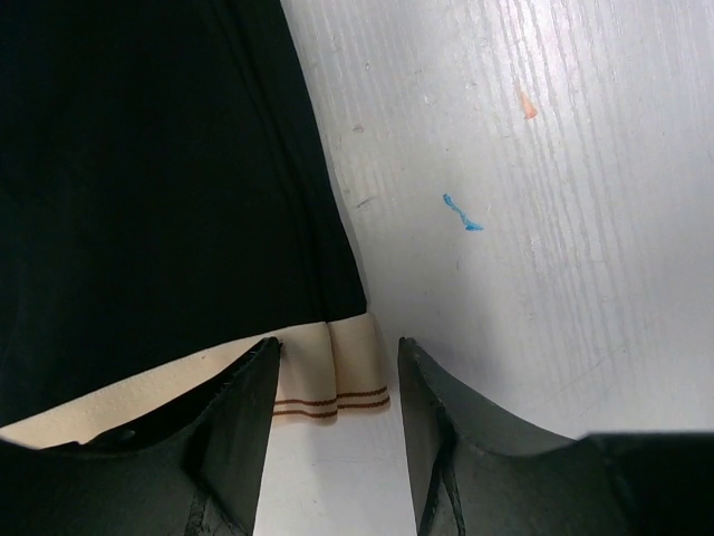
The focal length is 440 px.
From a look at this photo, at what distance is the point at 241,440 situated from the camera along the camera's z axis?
0.322 feet

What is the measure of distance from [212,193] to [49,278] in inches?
3.01

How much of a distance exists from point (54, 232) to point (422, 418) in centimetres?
15.5

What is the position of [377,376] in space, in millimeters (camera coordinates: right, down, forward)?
(5, 38, 156)

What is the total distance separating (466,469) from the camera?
2.35 inches

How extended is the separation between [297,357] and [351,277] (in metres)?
0.036

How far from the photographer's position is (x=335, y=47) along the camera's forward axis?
137 millimetres

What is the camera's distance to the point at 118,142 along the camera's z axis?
15.3 centimetres

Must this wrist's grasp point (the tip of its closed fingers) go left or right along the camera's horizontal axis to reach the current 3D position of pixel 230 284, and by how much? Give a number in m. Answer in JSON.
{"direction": "left", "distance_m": 0.040}

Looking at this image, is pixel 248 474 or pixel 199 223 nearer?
pixel 248 474

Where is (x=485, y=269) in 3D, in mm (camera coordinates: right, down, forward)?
(40, -1, 142)

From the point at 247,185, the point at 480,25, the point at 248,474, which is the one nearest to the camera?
the point at 248,474

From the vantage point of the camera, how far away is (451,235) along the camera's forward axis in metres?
0.142

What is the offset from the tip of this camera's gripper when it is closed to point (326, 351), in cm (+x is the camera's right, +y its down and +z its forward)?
(-0.5, 0.4, 0.7)

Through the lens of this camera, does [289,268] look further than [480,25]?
Yes

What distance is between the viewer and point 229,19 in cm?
13.8

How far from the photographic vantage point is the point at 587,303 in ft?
0.452

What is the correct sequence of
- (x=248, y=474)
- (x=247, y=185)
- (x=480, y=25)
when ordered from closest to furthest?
(x=248, y=474) → (x=480, y=25) → (x=247, y=185)

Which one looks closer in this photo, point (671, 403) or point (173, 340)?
point (671, 403)

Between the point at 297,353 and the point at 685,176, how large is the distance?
13.4cm

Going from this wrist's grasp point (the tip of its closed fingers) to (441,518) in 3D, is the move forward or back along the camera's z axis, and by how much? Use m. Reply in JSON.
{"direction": "back", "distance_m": 0.071}

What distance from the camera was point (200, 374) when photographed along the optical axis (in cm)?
16.9

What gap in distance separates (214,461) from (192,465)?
1.1 cm

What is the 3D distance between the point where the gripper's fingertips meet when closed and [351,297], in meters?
0.016

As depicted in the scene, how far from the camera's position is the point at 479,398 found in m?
0.093

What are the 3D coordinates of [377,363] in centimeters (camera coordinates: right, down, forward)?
(0.5, 3.3, 15.6)

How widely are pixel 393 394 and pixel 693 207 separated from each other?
0.112 m
